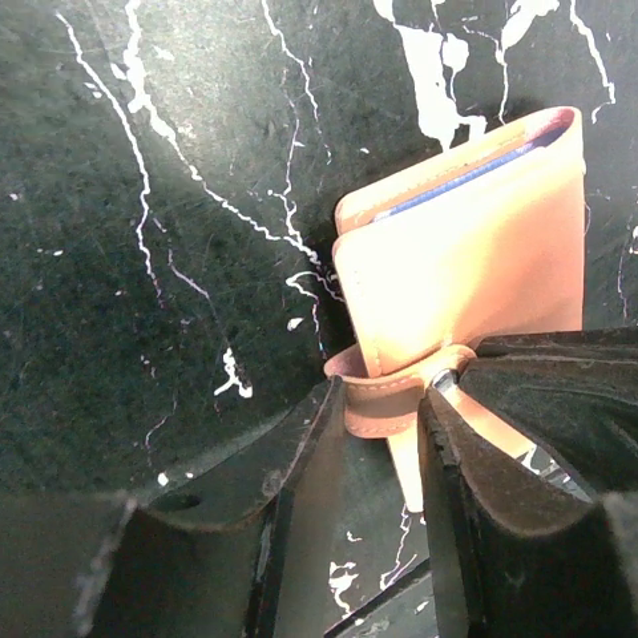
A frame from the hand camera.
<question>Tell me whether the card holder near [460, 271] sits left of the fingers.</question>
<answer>no</answer>
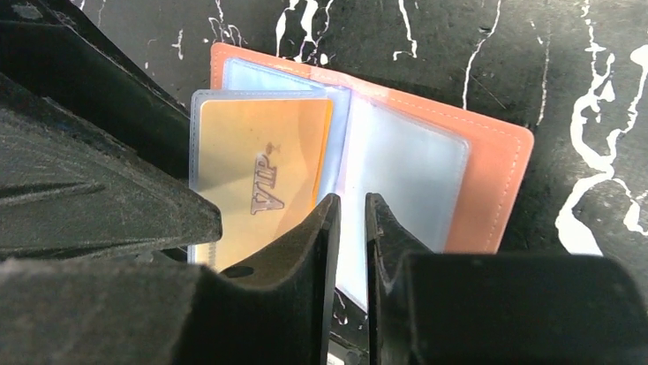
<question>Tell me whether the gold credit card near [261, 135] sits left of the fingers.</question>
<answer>yes</answer>
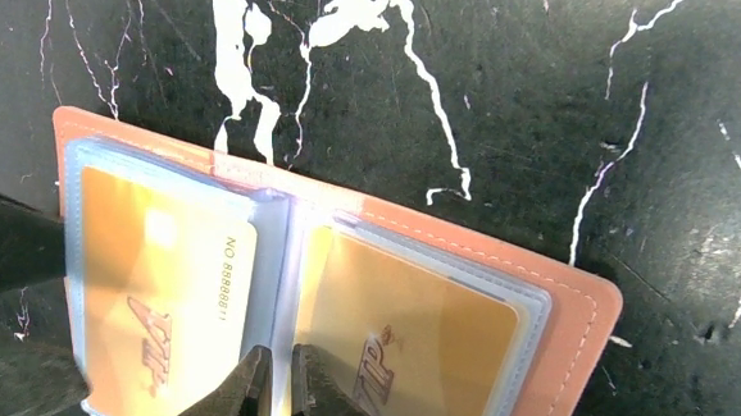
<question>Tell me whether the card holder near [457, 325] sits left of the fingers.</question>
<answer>no</answer>
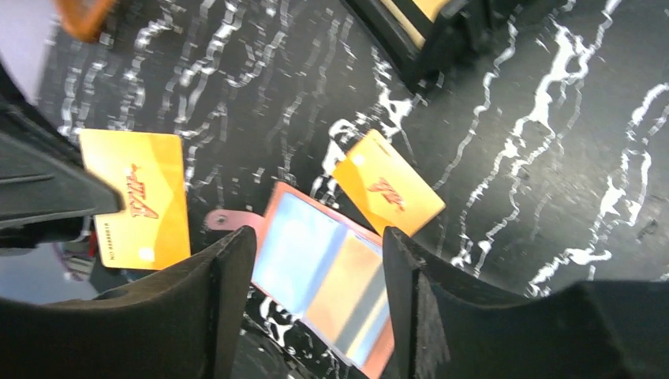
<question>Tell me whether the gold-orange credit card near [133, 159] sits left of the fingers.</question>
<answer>yes</answer>
